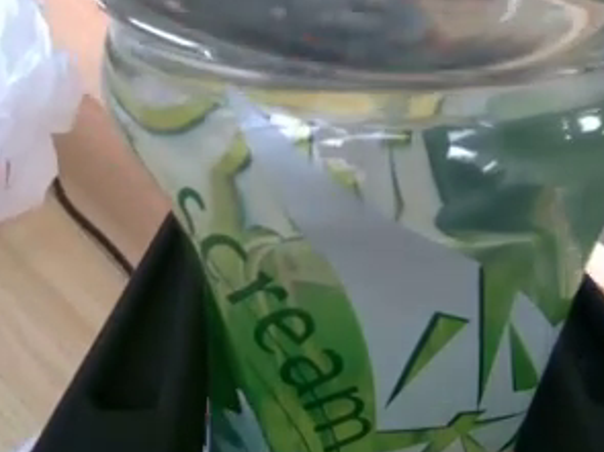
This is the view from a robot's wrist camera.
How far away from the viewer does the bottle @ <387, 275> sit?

Close to 7.3 cm.

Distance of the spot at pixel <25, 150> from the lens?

Roughly 35.8 cm.

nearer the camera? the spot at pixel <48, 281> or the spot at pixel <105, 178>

The spot at pixel <48, 281> is in front.

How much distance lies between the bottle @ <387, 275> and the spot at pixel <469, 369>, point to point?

Roughly 1.7 cm in a straight line.

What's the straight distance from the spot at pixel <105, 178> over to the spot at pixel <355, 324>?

Roughly 46.5 cm.

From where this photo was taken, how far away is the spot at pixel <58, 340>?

I'd estimate 33.6 cm.

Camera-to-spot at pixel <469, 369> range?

The depth is 8.0 cm.

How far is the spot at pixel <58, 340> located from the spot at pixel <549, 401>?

roughly 29.5 cm

